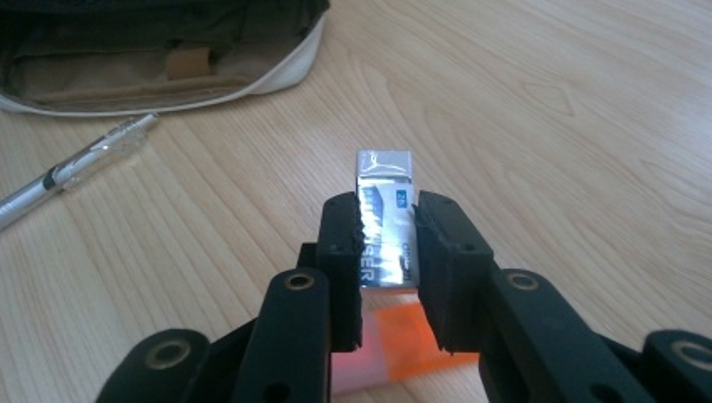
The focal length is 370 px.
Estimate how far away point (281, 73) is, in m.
0.20
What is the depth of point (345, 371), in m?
0.12
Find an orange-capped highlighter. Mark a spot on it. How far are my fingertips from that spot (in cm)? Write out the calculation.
Where the fingertips would meet: at (384, 222), depth ≈ 11.2 cm
Orange-capped highlighter: at (398, 355), depth ≈ 12.5 cm
Forward = object depth − fingertip depth = 12.5 − 11.2 = 1.3 cm
Right of the fingertips ≈ 0.6 cm
Down from the fingertips ≈ 4.6 cm
Straight-line distance = √(forward² + right² + down²) = √(1.3² + 0.6² + 4.6²) = 4.8 cm
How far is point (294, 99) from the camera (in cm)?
20.8
